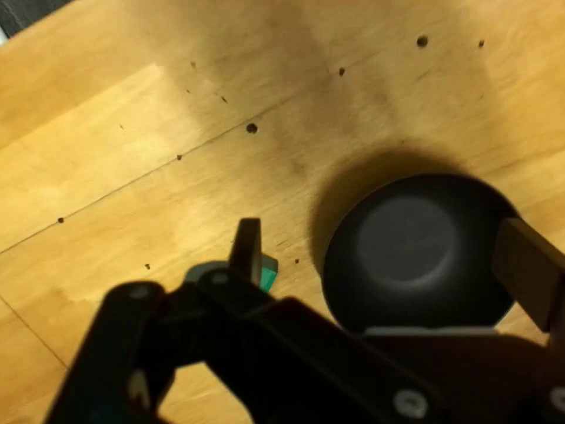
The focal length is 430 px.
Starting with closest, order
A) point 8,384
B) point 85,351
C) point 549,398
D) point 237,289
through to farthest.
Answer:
point 549,398
point 85,351
point 237,289
point 8,384

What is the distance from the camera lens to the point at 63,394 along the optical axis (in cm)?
7.9

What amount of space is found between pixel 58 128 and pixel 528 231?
41.0 cm

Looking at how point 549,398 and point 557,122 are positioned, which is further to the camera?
point 557,122

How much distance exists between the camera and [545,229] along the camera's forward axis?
1.414ft

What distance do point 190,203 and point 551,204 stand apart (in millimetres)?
361

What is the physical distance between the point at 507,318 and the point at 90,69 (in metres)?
0.496

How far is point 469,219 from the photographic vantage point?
0.415 metres

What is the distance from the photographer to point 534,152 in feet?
1.341

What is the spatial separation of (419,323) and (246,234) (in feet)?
1.168

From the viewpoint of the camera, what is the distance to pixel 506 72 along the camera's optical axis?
0.389 m

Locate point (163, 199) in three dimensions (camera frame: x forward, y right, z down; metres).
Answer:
(0.433, -0.117, -0.012)

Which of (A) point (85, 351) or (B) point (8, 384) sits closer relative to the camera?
(A) point (85, 351)

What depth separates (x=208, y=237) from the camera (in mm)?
444

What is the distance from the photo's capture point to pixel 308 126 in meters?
0.409

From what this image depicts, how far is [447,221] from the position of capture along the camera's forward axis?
0.428m

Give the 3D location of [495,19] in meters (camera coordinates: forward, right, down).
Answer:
(0.377, 0.190, -0.172)

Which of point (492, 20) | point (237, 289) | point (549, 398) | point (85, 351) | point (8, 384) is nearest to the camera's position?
point (549, 398)

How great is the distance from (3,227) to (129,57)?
0.215m

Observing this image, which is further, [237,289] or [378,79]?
[378,79]

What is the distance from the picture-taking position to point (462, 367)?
85 mm

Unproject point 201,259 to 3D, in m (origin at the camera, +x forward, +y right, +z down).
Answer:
(0.451, -0.083, 0.050)
